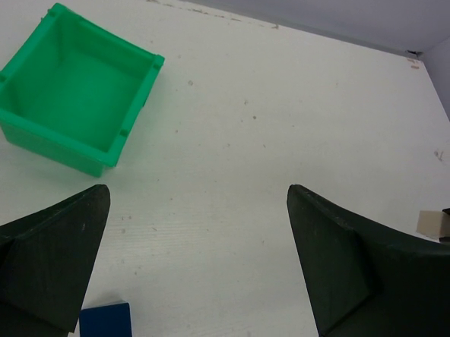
<question>I want to know how far the narrow tan block is from the camera.</question>
<answer>The camera is 14.8 inches from the narrow tan block.</answer>
<question>How far ahead of the fingertips, in the direction they point, is the green plastic bin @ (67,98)?</question>
<answer>Estimated 8.2 inches.</answer>
<question>The narrow tan block sideways from the fingers: how far?</question>
<answer>11.6 inches right, approximately.</answer>
